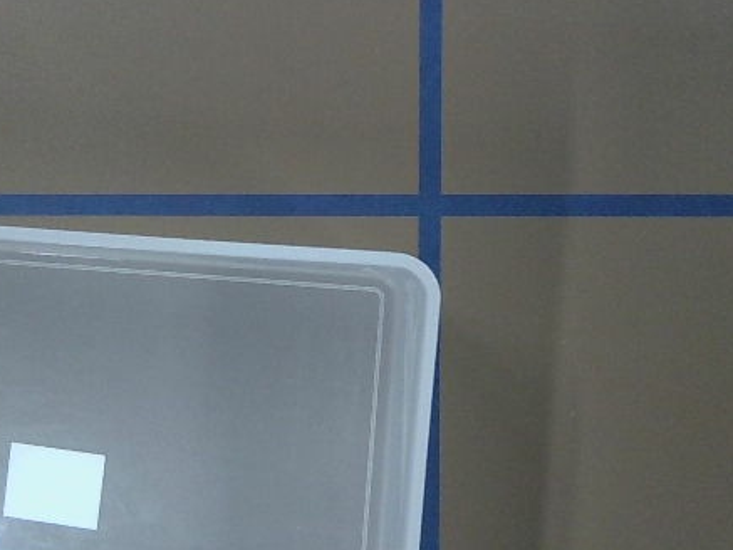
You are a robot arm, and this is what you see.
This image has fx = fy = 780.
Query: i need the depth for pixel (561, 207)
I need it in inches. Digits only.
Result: 13.8
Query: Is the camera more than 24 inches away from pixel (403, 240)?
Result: no
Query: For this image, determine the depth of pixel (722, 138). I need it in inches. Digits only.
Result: 13.7
